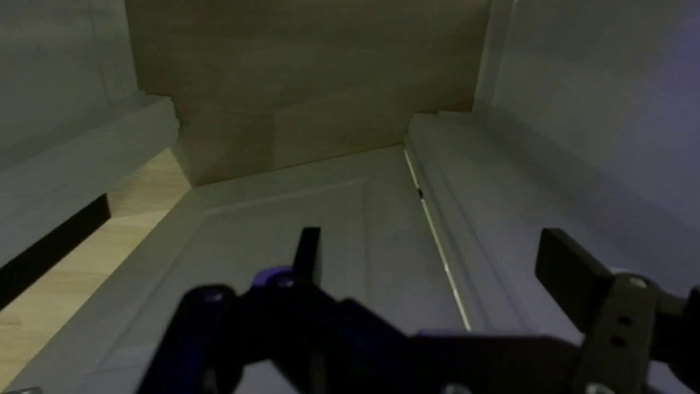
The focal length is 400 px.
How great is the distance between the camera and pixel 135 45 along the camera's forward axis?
4.226 ft

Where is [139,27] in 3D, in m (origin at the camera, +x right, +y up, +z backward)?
(-0.671, 0.539, -1.264)

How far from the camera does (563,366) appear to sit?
0.085m

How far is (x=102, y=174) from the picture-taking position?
95.9 centimetres

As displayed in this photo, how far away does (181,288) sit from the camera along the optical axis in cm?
82.9

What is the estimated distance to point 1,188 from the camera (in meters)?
0.677

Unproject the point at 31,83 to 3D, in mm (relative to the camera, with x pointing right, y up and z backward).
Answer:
(-708, 255, -888)

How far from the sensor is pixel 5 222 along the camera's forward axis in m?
0.679

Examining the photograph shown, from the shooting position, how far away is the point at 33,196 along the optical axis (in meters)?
0.742

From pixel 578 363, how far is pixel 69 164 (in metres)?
1.004

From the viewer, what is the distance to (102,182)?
0.956 metres

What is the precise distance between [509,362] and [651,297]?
53mm

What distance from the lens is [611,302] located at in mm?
101

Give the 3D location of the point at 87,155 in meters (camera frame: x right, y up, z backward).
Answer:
(-0.599, 0.099, -0.908)
